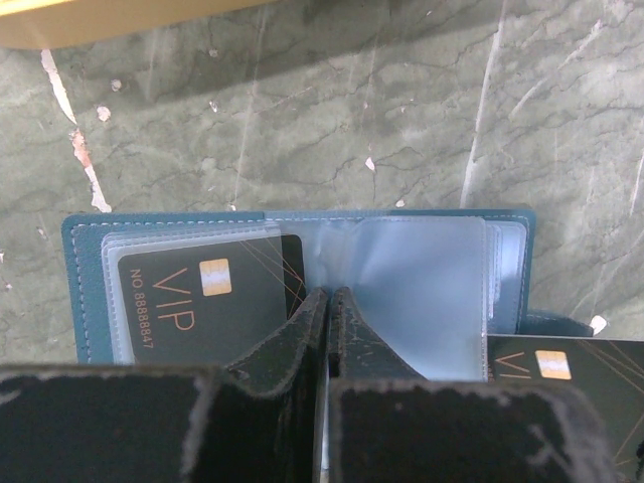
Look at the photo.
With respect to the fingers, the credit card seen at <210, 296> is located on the left.
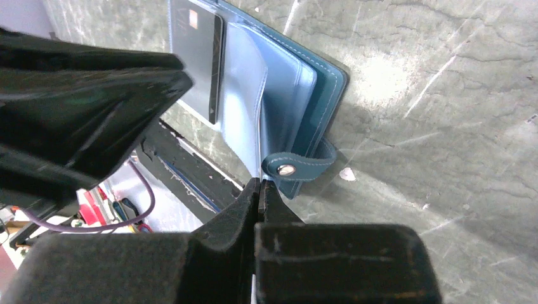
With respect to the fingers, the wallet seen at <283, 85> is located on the right.
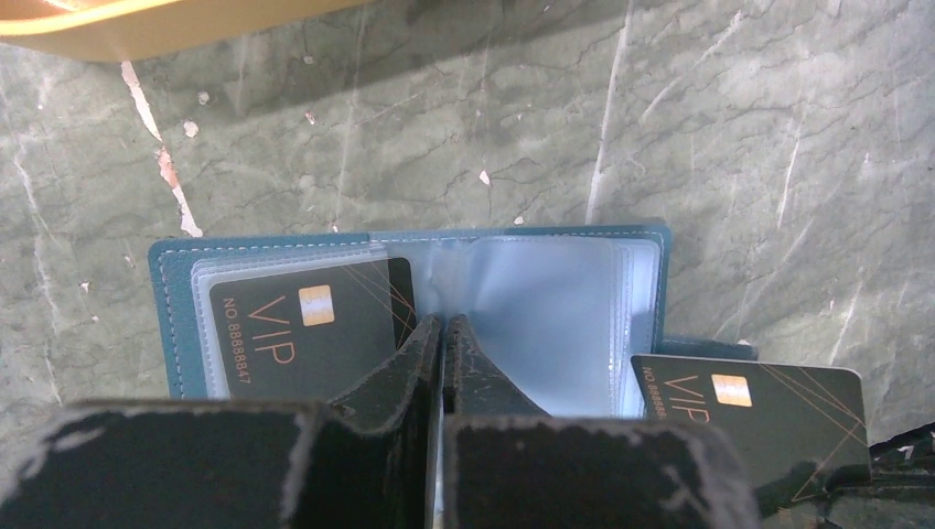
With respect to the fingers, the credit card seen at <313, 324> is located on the left.
